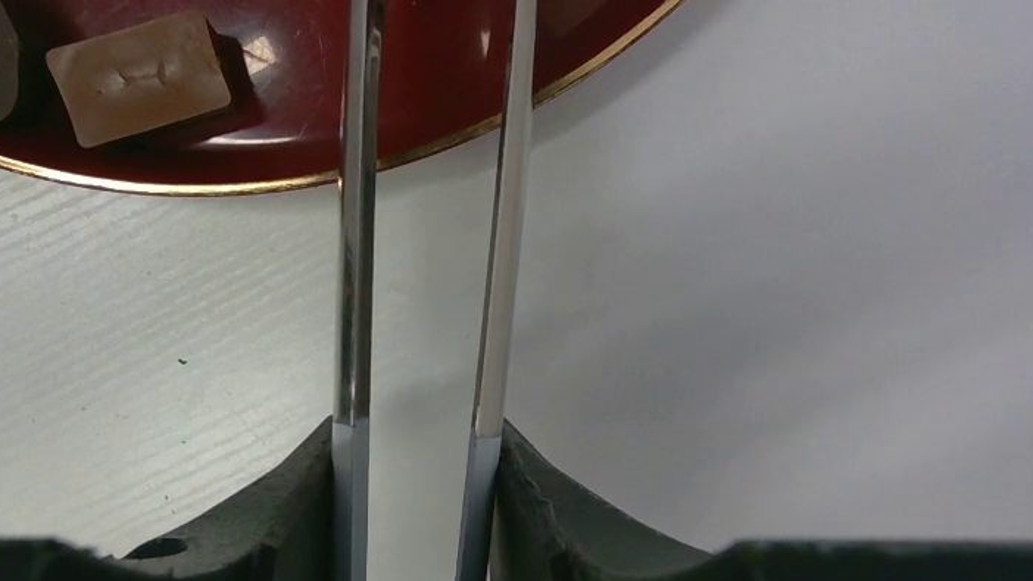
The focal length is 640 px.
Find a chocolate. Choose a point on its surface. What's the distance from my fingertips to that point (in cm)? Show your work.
Where the fingertips would meet: pixel (415, 427), depth ≈ 15.0 cm
Chocolate: pixel (142, 81), depth ≈ 13.9 cm
Ahead = object depth − fingertip depth = 13.9 − 15.0 = -1.1 cm
Right of the fingertips ≈ -6.0 cm
Down from the fingertips ≈ -7.7 cm
Straight-line distance = √(ahead² + right² + down²) = √((-1.1)² + (-6.0)² + (-7.7)²) = 9.8 cm
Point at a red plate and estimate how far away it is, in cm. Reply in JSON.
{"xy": [267, 147], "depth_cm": 15.4}
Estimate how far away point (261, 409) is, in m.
0.178
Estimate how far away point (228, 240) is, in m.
0.167
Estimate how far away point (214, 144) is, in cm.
15.2
